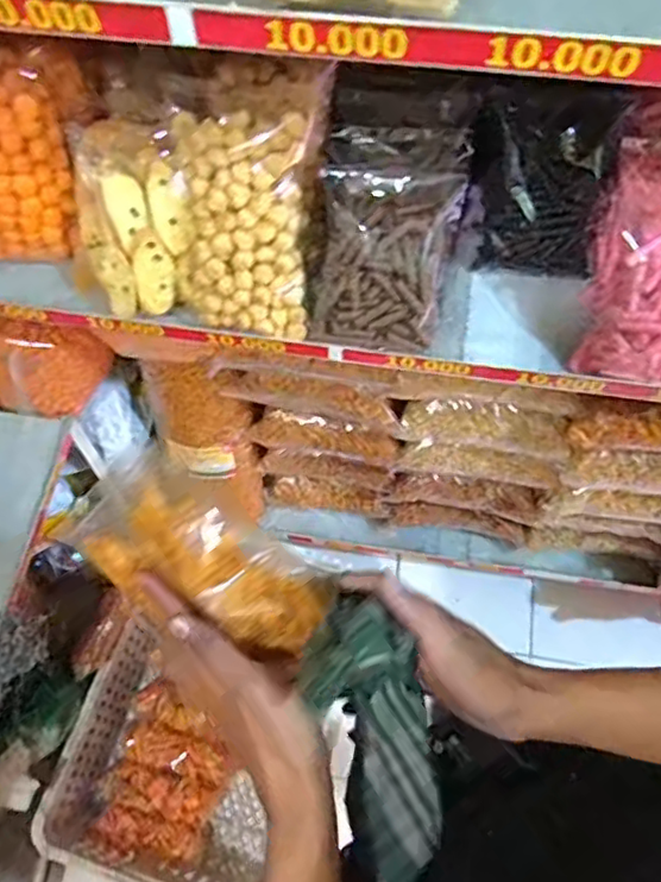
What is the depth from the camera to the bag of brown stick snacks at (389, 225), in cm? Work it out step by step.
Edge pixels: (400, 127), (377, 348)
Physical size across the line of sight: about 22.8 cm
Size in the image = sqrt((400 - 377)^2 + (348 - 127)^2) = 222 px
Focal length: about 690 px
Depth = focal length * physical size / size in the image = 690 * 22.8 / 222 = 70.9 cm
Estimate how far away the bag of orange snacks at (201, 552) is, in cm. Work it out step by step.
Edge pixels: (99, 485), (309, 640)
Physical size across the line of sight: about 17.2 cm
Size in the image = sqrt((309 - 99)^2 + (640 - 485)^2) = 261 px
Depth = focal length * physical size / size in the image = 690 * 17.2 / 261 = 45.5 cm
